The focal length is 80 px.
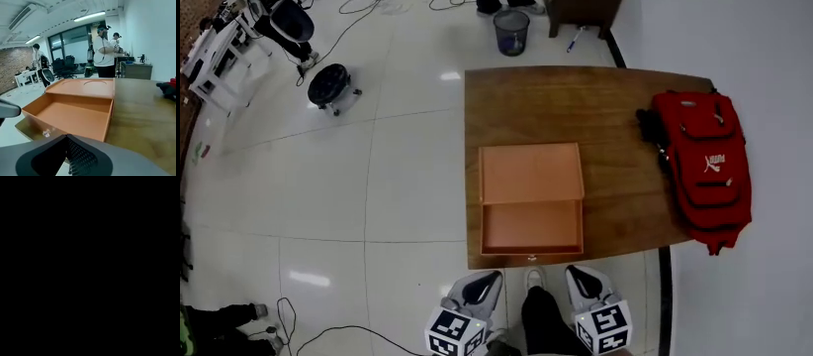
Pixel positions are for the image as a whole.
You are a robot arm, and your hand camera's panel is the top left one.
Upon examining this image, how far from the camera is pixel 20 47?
11.220 feet

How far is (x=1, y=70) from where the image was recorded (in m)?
2.550

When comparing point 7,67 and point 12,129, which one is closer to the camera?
point 12,129

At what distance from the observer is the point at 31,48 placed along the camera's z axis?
13.503 feet

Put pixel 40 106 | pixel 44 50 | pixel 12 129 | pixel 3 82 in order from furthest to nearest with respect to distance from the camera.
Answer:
pixel 44 50 > pixel 3 82 > pixel 12 129 > pixel 40 106

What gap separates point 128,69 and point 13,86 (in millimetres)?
5082

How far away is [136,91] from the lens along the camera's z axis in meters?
0.387

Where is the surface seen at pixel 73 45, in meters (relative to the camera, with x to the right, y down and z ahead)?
(-0.684, -2.224, 3.876)

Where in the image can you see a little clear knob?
(46,133)

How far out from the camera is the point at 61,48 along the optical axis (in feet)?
13.176

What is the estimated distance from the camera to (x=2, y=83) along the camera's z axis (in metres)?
2.598

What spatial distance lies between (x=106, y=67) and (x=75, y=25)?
130.13 inches

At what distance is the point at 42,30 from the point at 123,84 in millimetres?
4681

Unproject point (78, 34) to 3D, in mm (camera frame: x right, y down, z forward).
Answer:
(-360, -2661, 3608)

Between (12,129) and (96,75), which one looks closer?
(12,129)

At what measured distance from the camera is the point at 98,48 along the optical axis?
57.60 inches

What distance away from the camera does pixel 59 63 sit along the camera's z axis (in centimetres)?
382.1

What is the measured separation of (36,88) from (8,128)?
6.834 ft
